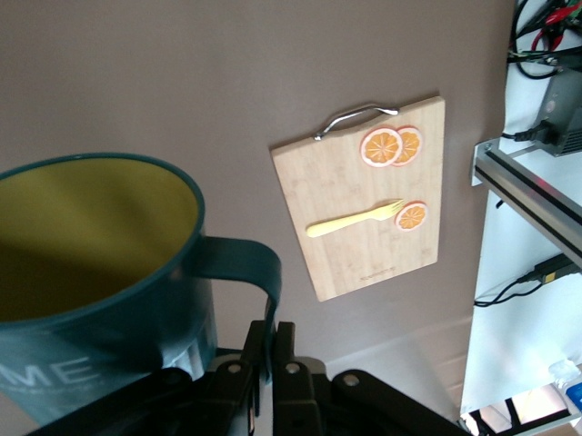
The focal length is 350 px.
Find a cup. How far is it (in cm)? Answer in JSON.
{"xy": [110, 259], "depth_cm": 16.6}
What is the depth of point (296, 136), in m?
0.46
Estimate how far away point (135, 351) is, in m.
0.11
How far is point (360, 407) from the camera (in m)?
0.10
